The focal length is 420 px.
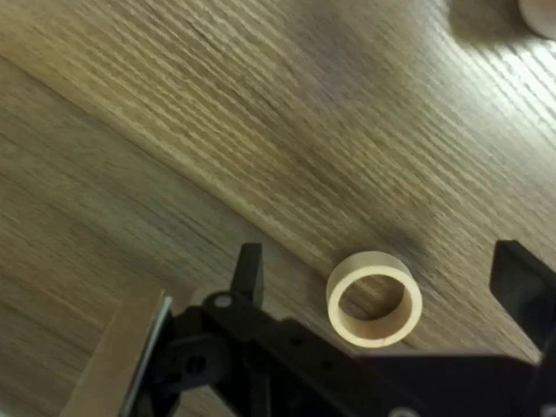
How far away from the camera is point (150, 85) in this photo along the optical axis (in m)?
0.175

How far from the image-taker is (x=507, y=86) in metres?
0.165

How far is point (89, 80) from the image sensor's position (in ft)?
0.579

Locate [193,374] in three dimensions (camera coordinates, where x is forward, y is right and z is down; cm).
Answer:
(10.7, -2.1, 4.1)

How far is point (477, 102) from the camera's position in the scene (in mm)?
168

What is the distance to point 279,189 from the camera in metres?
0.186

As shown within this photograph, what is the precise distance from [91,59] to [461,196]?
6.40 inches

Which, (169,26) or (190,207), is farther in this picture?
(190,207)

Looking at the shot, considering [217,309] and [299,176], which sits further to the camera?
[299,176]

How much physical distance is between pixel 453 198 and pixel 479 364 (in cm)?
10.5

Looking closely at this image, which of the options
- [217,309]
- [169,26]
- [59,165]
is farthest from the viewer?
[59,165]

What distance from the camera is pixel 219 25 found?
0.166 meters

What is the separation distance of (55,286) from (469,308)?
19.7 centimetres

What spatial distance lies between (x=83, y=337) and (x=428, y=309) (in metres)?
0.170

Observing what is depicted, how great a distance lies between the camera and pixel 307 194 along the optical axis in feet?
0.609

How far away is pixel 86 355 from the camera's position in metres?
0.221

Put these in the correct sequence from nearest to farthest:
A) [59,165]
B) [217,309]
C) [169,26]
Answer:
[217,309]
[169,26]
[59,165]

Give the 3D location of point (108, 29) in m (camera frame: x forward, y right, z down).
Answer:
(0.169, -0.065, -0.069)

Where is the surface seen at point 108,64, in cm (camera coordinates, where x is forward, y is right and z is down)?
(17.4, -6.7, -5.7)

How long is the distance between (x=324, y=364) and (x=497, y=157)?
0.443ft

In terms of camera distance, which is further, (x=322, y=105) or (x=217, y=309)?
(x=322, y=105)

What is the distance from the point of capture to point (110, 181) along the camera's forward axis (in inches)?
7.48

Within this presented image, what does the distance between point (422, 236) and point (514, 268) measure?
0.049 m
